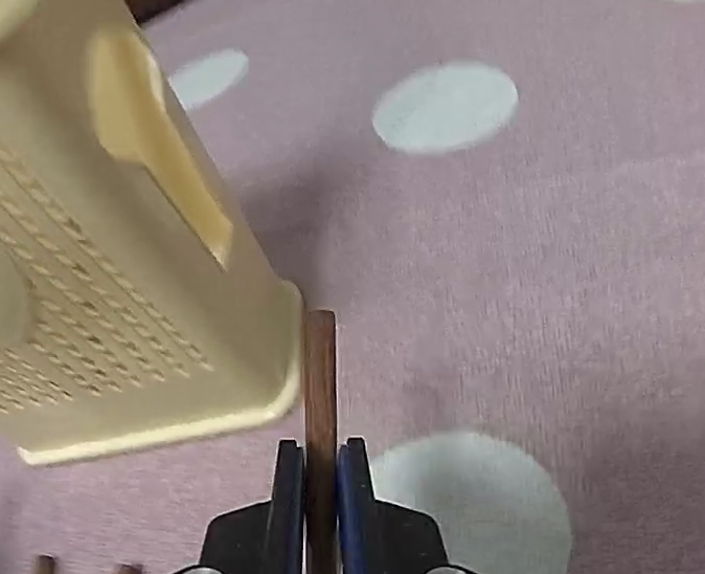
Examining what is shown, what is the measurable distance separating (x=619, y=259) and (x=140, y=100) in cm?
15.9

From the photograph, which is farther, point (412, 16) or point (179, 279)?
point (412, 16)

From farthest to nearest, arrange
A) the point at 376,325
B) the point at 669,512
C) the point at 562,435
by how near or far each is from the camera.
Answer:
the point at 376,325 > the point at 562,435 > the point at 669,512

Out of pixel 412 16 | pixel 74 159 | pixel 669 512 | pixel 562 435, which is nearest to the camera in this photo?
pixel 74 159

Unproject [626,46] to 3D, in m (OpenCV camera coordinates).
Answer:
(0.133, -0.116, 0.276)

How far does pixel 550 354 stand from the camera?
19.3cm

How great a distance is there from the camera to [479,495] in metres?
0.17

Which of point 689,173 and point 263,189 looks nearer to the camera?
point 689,173

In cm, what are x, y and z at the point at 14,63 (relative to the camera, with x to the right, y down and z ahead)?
(-6.6, -4.4, 10.8)

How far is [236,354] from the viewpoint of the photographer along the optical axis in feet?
0.63

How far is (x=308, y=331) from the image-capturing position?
141 mm

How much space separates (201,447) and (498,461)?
0.338 ft

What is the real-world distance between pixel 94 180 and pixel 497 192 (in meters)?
0.16

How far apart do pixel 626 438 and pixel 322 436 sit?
93mm

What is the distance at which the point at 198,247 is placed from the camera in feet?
0.56

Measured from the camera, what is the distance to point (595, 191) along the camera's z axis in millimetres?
228

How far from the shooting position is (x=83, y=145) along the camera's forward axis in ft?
0.42

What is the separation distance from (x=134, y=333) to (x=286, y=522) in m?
0.10

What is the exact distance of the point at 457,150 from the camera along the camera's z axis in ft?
0.88

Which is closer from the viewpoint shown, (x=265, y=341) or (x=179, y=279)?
(x=179, y=279)

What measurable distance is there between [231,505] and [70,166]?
0.399ft

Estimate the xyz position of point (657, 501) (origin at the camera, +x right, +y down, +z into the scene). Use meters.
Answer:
(0.083, 0.057, 0.152)

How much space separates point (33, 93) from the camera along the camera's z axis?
0.376 feet
